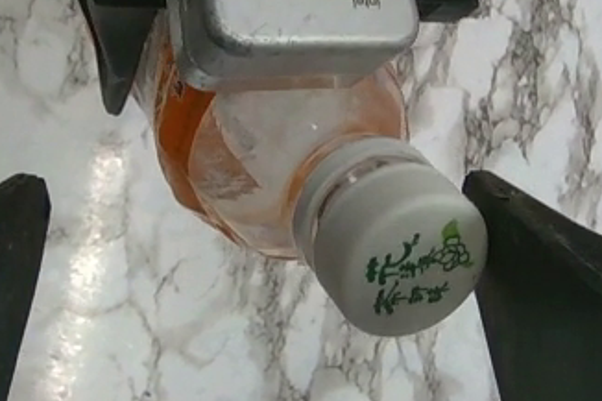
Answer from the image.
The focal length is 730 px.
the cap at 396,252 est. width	36 mm
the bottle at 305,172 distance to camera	141 mm
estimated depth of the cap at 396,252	123 mm
